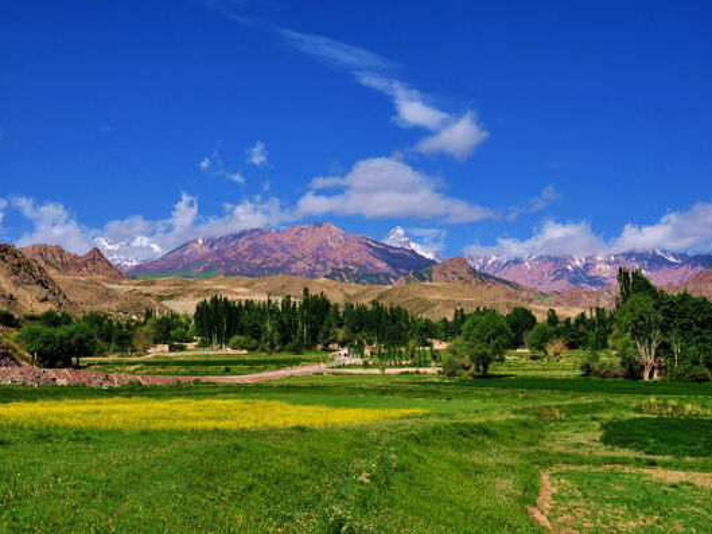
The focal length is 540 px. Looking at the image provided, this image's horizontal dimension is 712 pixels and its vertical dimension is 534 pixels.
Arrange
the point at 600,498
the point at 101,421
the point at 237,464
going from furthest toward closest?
the point at 101,421, the point at 600,498, the point at 237,464

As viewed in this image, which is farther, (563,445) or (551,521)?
(563,445)

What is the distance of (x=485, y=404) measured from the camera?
6760 centimetres

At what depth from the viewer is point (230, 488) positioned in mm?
19600

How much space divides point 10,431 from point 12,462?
34.7ft

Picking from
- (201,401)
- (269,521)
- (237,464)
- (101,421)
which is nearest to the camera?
(269,521)

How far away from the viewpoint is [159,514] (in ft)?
55.5

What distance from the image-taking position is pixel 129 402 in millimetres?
54231

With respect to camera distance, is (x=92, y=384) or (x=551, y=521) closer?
(x=551, y=521)

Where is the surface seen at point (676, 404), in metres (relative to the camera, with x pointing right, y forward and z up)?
(38.48, 64.02, -16.52)

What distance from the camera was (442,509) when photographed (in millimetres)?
22260

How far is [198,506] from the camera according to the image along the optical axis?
17.8m

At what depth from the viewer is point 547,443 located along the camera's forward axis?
45285mm

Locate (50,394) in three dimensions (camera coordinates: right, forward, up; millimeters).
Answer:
(-34857, 61496, -14628)

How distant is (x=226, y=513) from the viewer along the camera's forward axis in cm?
1766

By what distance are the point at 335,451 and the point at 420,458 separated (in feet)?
16.3

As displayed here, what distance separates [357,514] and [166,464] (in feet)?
27.7

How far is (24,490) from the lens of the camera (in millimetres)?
18222

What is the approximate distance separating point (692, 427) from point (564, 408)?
1511 cm

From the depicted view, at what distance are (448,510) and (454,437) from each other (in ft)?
57.1

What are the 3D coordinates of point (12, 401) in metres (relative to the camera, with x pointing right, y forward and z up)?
(-33.40, 52.48, -13.13)

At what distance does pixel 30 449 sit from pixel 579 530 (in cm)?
2562

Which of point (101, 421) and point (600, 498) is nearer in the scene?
point (600, 498)
